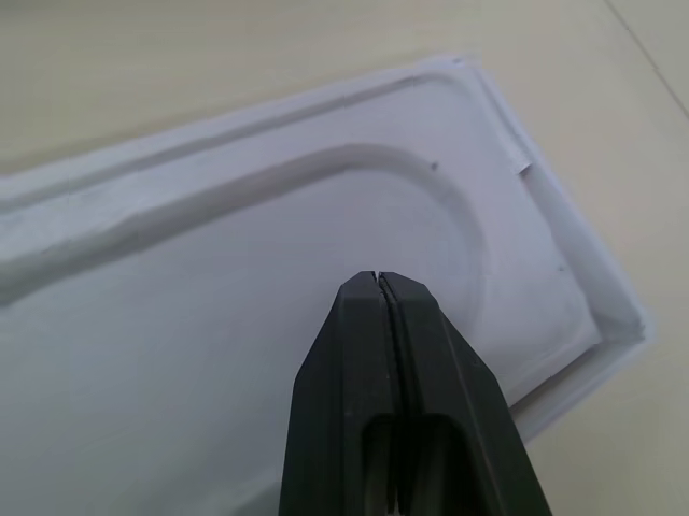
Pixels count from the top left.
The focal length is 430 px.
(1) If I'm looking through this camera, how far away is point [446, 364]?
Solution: 6.5cm
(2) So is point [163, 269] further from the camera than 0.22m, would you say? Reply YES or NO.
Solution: NO
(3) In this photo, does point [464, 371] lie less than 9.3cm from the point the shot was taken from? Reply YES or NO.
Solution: YES
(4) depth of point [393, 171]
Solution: 11.5cm
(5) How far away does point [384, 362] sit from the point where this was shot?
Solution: 6.4cm
